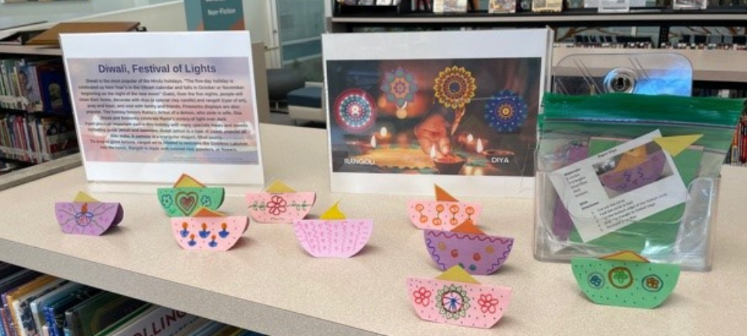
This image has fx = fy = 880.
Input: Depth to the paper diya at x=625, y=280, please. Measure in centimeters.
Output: approximately 96.5 centimeters
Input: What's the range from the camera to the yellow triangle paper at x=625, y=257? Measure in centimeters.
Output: approximately 96.2 centimeters
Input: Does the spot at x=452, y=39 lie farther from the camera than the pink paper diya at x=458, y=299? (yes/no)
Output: yes
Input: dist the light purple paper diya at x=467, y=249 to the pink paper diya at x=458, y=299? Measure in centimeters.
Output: approximately 10.5 centimeters
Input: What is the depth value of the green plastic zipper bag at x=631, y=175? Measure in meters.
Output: approximately 1.028 meters
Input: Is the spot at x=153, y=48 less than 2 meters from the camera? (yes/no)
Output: yes
